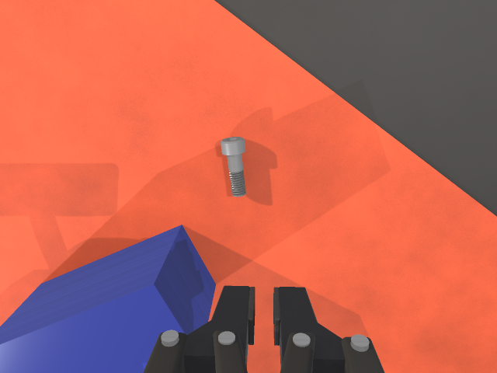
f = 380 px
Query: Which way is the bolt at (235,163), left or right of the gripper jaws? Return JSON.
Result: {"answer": "left"}
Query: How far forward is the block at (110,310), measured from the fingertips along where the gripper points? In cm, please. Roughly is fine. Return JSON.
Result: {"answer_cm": 7}
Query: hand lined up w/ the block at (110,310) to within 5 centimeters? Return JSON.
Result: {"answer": false}
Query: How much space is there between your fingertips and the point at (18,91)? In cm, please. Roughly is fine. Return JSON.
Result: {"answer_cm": 22}
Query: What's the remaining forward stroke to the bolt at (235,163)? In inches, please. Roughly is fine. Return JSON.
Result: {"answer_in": 5}
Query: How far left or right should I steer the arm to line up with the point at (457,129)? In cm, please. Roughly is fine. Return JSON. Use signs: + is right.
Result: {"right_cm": 12}
